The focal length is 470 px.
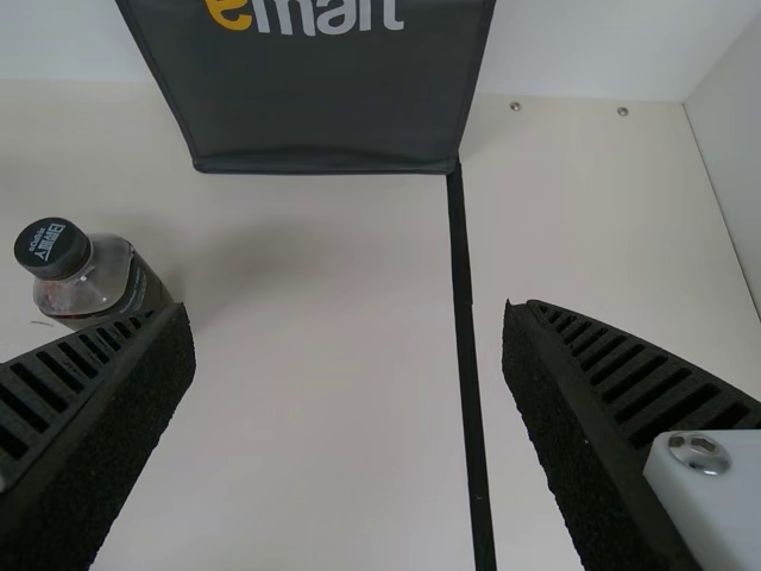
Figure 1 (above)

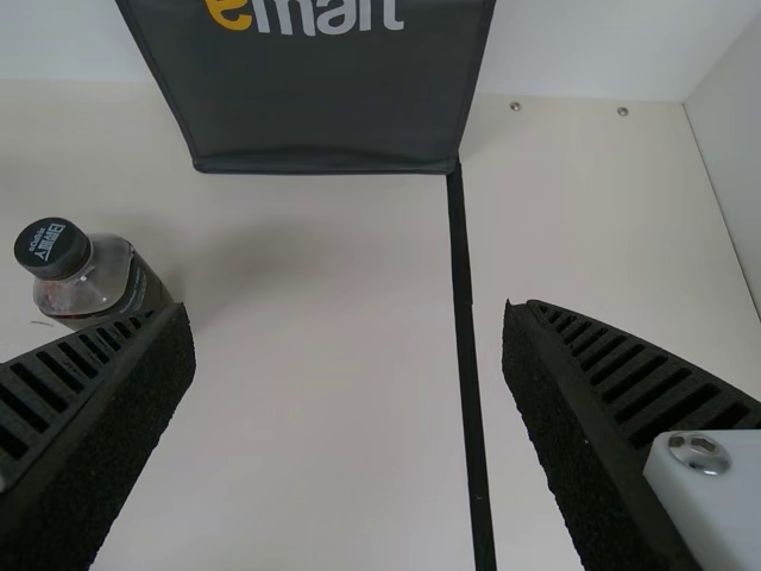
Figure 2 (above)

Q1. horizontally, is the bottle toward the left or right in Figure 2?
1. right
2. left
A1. 2. left

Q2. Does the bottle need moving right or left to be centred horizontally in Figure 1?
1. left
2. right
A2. 2. right

